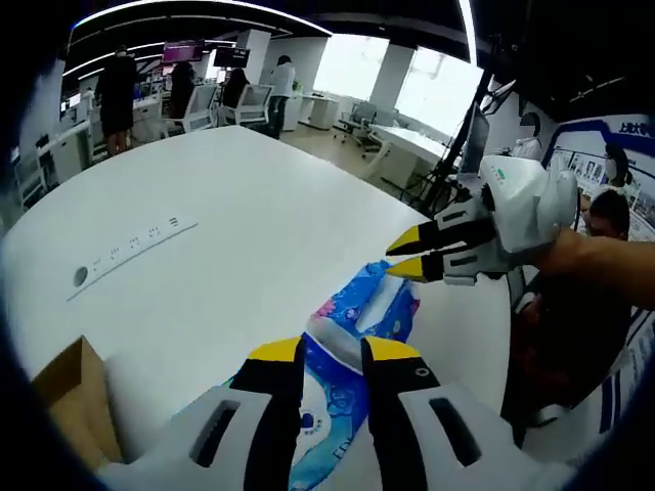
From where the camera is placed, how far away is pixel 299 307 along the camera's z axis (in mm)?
256

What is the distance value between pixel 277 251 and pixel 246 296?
3.63 inches

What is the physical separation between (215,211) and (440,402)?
40.4 centimetres

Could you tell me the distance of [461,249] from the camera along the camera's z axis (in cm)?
18.3

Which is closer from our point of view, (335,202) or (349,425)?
(349,425)

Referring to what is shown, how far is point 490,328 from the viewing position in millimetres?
293

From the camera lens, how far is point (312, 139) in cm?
350.1

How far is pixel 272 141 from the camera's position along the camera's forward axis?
70.3cm

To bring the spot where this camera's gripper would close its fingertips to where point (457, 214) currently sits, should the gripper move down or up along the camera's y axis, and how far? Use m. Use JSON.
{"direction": "up", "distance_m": 0.079}

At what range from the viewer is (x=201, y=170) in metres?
0.444

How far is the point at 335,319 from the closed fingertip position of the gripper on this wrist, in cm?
7.8

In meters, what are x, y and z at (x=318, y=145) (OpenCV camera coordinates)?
(-0.260, -1.585, 3.275)

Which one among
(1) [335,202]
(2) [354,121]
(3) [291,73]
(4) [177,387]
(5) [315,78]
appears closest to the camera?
(4) [177,387]

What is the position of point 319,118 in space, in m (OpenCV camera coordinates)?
(-0.317, -2.644, 4.035)

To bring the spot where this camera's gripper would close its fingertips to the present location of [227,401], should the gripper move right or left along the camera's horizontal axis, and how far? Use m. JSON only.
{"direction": "left", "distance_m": 0.033}

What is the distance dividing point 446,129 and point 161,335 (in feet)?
15.582

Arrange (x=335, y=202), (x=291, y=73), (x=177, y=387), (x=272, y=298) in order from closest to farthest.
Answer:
1. (x=177, y=387)
2. (x=272, y=298)
3. (x=335, y=202)
4. (x=291, y=73)

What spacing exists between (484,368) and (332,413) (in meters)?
0.250

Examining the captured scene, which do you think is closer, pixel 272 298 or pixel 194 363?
pixel 194 363

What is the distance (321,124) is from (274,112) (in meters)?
1.416

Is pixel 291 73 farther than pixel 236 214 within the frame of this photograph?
Yes

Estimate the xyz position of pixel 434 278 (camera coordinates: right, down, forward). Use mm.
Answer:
(97, 35, 193)

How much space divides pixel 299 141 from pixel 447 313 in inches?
139.55

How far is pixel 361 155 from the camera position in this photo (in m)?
3.341

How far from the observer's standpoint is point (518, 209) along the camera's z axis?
9.8 centimetres

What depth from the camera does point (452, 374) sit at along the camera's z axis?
0.220 m

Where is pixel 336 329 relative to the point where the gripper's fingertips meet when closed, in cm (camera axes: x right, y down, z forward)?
(0.4, 3.1, 6.7)
